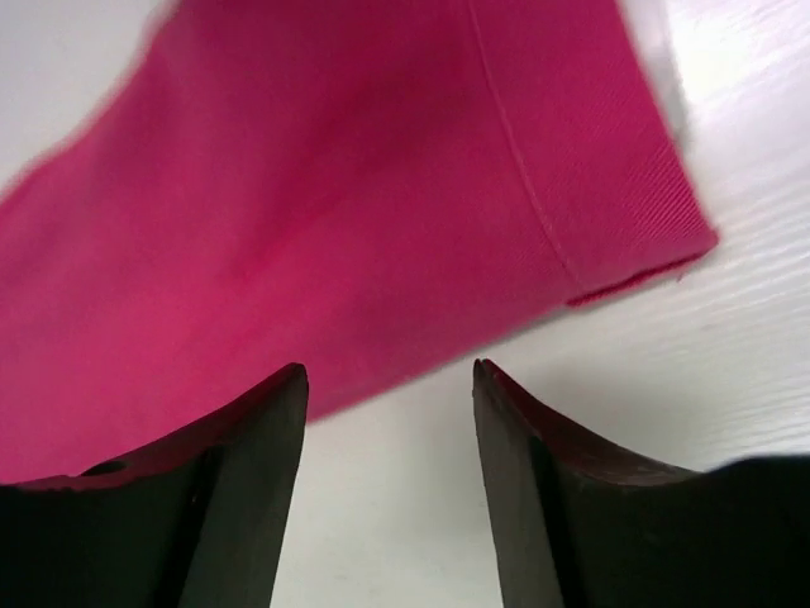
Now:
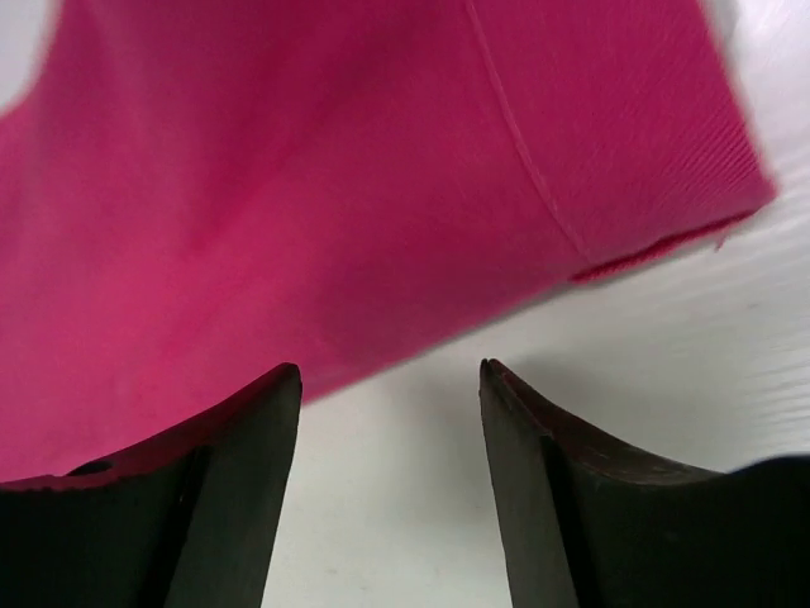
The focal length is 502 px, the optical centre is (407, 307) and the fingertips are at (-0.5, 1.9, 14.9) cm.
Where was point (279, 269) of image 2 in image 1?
[311, 296]
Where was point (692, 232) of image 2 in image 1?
[659, 268]
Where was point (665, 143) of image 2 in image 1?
[636, 201]
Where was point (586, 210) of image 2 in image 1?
[582, 249]
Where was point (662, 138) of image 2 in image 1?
[634, 197]
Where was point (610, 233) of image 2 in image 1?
[599, 267]
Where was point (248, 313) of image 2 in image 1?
[279, 336]
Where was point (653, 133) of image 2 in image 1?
[627, 193]
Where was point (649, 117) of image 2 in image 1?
[625, 181]
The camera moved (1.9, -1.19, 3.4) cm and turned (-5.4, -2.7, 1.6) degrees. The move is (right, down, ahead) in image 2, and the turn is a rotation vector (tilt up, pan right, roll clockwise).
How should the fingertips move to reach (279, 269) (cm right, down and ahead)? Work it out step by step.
In image 1: (311, 296)
Lens distortion: small
Corrected for the turn = (311, 296) rotated by (5.4, 2.7, -1.6) degrees = (334, 251)
Disparity in x = 334 − 279 = 55 px
Pixels from centre = 334 − 407 = -73 px
Depth = (focal length × move right − pixels from centre × move ahead) ÷ disparity = (502 × 1.9 − (-73) × 3.4) ÷ 55 = (953.8 − (-248.2)) ÷ 55 = 1202 ÷ 55 = 21.9 cm
Right of the camera = (x − centre x) × depth ÷ focal length = (279 − 407) × 21.9 ÷ 502 = -5.6 cm
Down from the camera = (y − centre y) × depth ÷ focal length = (269 − 307) × 21.9 ÷ 502 = -1.7 cm
From the fingertips = (right, down, depth) − fingertips = (-5.6, -1.7, 21.9) − (-0.5, 1.9, 14.9) = (-5.1, -3.6, 7.0) cm
Would the fingertips close on that exact spot? no
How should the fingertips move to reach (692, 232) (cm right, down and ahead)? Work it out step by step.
In image 1: (659, 268)
Lens distortion: small
Corrected for the turn = (659, 268) rotated by (5.4, 2.7, -1.6) degrees = (691, 211)
Disparity in y = 211 − 232 = -21 px
Pixels from centre = 211 − 307 = -96 px
Depth = (focal length × move down − pixels from centre × move ahead) ÷ disparity = (502 × (-1.19) − (-96) × 3.4) ÷ (-21) = (-597.38 − (-326.4)) ÷ (-21) = -270.98 ÷ (-21) = 12.9 cm
Right of the camera = (x − centre x) × depth ÷ focal length = (692 − 407) × 12.9 ÷ 502 = 7.3 cm
Down from the camera = (y − centre y) × depth ÷ focal length = (232 − 307) × 12.9 ÷ 502 = -1.9 cm
From the fingertips = (right, down, depth) − fingertips = (7.3, -1.9, 12.9) − (-0.5, 1.9, 14.9) = (7.8, -3.8, -2.0) cm
Would the fingertips close on that exact spot? no
